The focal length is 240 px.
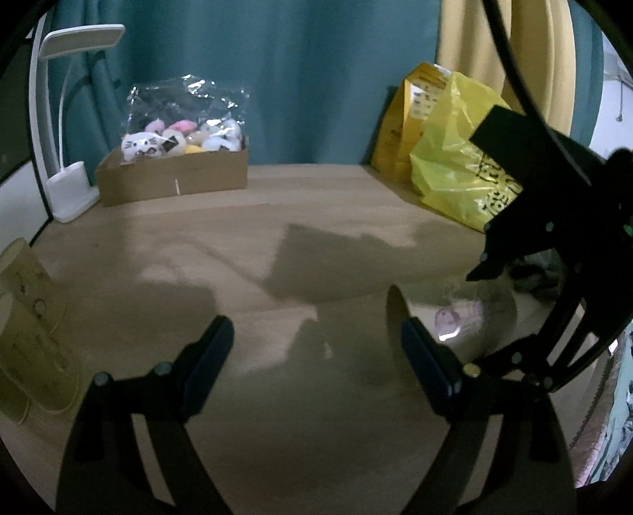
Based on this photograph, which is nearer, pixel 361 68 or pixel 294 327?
pixel 294 327

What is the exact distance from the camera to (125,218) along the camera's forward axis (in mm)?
267

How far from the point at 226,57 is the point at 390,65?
1.009 ft

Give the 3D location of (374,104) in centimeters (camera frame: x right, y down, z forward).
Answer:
(11.8, -30.4, 40.4)

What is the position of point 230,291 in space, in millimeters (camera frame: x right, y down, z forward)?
(-75, 30, 205)

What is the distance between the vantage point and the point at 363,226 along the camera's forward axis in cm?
31.3

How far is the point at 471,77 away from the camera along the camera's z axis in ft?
1.271

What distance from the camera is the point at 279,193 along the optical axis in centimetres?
36.0

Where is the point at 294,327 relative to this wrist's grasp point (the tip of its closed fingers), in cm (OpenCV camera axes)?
(-1.6, 2.0, 5.7)

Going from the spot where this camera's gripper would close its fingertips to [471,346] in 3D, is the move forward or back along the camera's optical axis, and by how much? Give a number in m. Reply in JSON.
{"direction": "back", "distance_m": 0.022}

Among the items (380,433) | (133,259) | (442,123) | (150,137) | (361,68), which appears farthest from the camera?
(361,68)

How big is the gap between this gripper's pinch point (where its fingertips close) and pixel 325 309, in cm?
7.5

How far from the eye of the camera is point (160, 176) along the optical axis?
0.955 feet

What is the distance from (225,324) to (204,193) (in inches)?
11.75

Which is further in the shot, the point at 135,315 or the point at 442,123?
the point at 442,123

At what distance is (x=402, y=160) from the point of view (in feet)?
1.405

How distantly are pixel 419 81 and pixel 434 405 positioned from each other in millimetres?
492

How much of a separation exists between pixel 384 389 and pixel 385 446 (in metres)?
0.044

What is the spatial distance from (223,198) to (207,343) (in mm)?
289

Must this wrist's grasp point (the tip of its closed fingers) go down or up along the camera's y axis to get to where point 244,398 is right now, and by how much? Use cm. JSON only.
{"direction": "down", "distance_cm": 5.8}

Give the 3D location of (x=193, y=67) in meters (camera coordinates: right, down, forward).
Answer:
(-0.207, -0.324, 0.281)

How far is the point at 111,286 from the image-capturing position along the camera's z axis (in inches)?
7.12

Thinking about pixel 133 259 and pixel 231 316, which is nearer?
pixel 231 316

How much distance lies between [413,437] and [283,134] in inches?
19.71

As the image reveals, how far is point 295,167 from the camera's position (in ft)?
1.496

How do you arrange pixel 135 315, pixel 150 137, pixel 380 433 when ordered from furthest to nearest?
pixel 150 137
pixel 135 315
pixel 380 433

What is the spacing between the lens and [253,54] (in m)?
0.307
